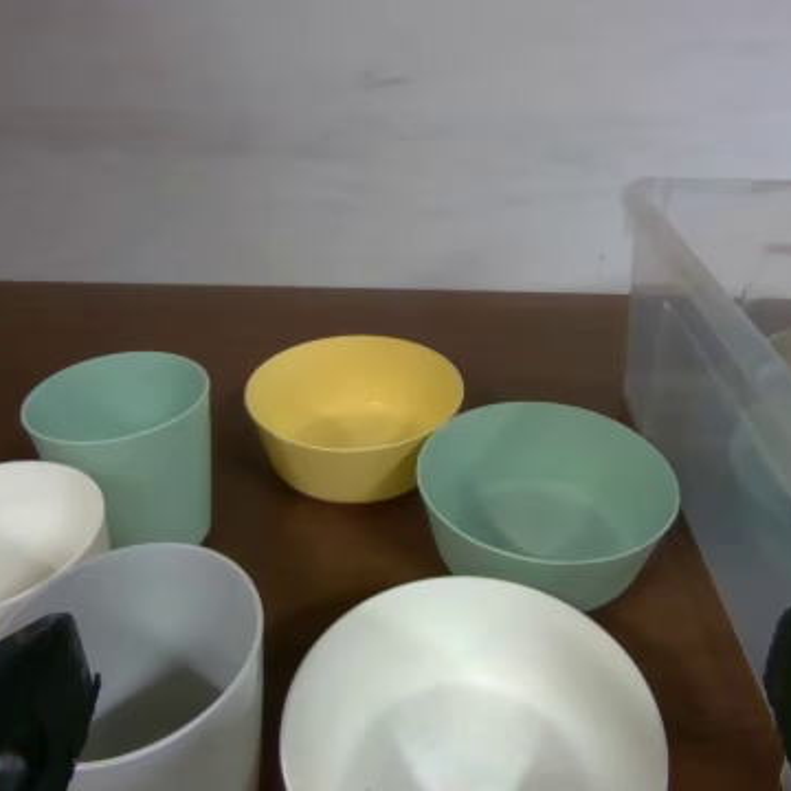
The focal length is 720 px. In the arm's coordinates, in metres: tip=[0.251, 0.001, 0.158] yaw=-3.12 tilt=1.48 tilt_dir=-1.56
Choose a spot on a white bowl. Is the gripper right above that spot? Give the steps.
White bowl: at (466, 691)
Where the gripper would land: below the picture
Error right in the picture ≈ 0.016 m
Error up in the picture ≈ 0.112 m
Picture right, in the arm's axes = (cos(yaw), sin(yaw)) = (cos(-3.12), sin(-3.12)) = (-1.000, -0.022)
Picture up, in the arm's axes = (-sin(yaw), cos(yaw)) = (0.022, -1.000)
Move = error right · picture right + error up · picture up = 0.016 · (-1.000, -0.022) + 0.112 · (0.022, -1.000) = (-0.014, -0.112) m
Target = tip + move = (0.251, 0.001) + (-0.014, -0.112) = (0.237, -0.111) m
Distance to move = √((-0.014)² + (-0.112)²) = 0.113 m
Lined up (within 0.02 m)? 0.113 ≥ 0.02, so no
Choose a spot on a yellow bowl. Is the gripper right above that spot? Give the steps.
Yellow bowl: at (354, 394)
Where the gripper would land: below the picture
Error right in the picture ≈ -0.046 m
Error up in the picture ≈ 0.319 m
Picture right, in the arm's axes = (cos(yaw), sin(yaw)) = (cos(-3.12), sin(-3.12)) = (-1.000, -0.022)
Picture up, in the arm's axes = (-sin(yaw), cos(yaw)) = (0.022, -1.000)
Move = error right · picture right + error up · picture up = -0.046 · (-1.000, -0.022) + 0.319 · (0.022, -1.000) = (0.053, -0.318) m
Target = tip + move = (0.251, 0.001) + (0.053, -0.318) = (0.304, -0.317) m
Distance to move = √(0.053² + (-0.318)²) = 0.322 m
Lined up (within 0.02 m)? 0.322 ≥ 0.02, so no
